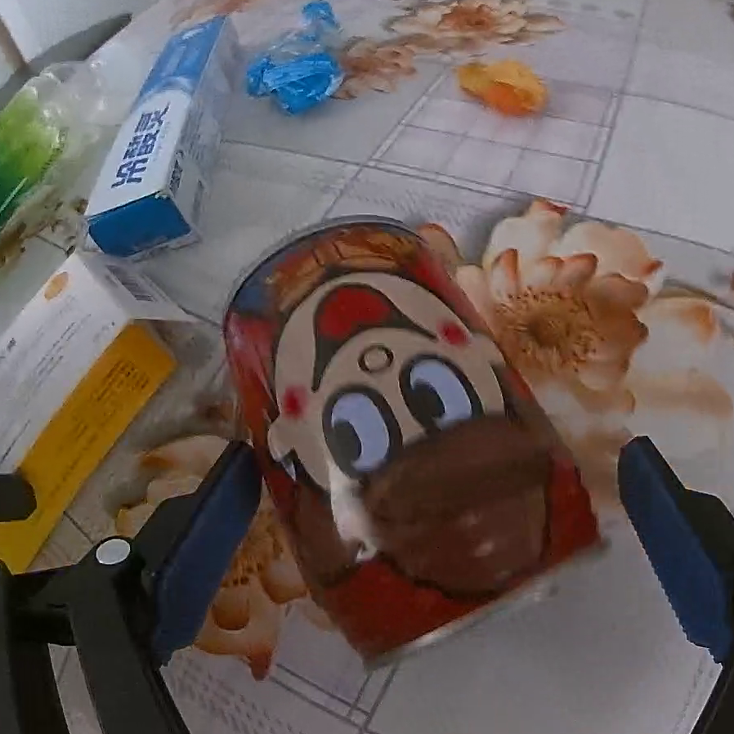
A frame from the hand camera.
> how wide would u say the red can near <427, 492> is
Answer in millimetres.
~54 mm.
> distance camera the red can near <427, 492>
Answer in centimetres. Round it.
~8 cm.
